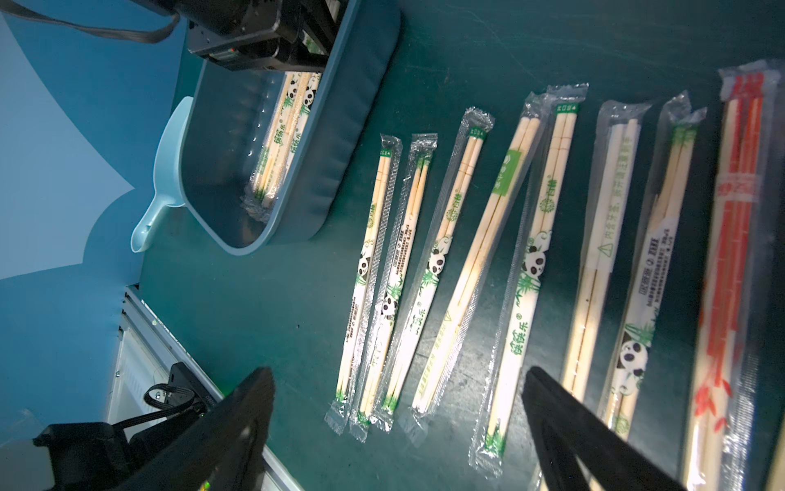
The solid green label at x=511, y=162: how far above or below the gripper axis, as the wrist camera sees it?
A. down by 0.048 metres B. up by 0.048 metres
B.
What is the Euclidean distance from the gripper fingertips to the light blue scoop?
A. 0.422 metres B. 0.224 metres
A.
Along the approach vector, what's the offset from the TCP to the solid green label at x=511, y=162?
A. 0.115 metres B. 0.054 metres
A.
